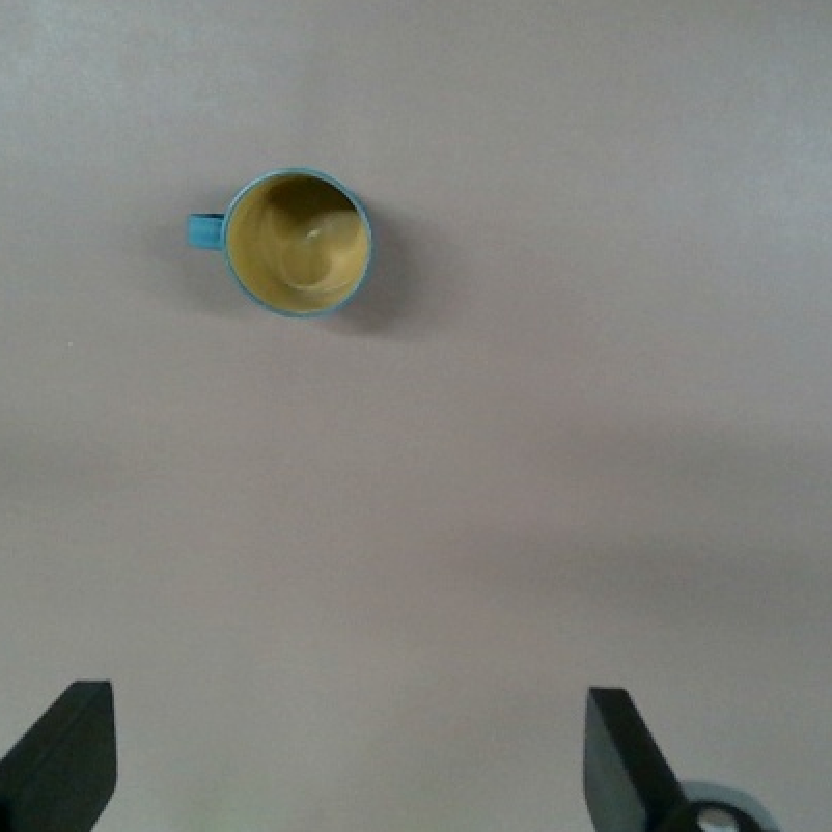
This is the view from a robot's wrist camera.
The sideways correction needed to align the end effector with the cup at column 291, row 233 is 2.5 in to the left.
Ignoring sideways offset, the cup at column 291, row 233 is ahead of the fingertips along the gripper's axis by 15.1 in.
